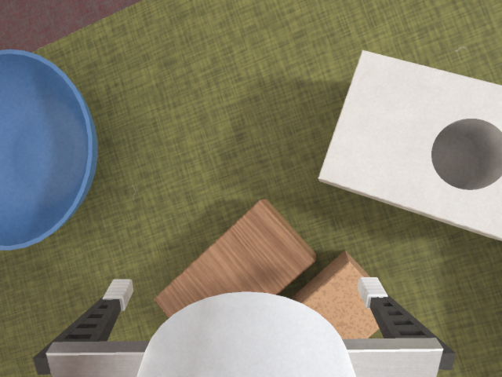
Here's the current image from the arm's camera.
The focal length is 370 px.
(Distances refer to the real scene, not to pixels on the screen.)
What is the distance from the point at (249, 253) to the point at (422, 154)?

0.11 m

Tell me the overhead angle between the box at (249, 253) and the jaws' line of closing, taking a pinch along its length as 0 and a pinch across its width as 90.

42°

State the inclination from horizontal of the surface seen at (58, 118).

3°

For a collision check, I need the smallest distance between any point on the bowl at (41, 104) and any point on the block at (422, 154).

0.14 m

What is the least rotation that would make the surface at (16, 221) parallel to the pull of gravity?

43°

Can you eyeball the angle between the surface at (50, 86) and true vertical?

43°

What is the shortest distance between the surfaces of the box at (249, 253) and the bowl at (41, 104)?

0.08 m

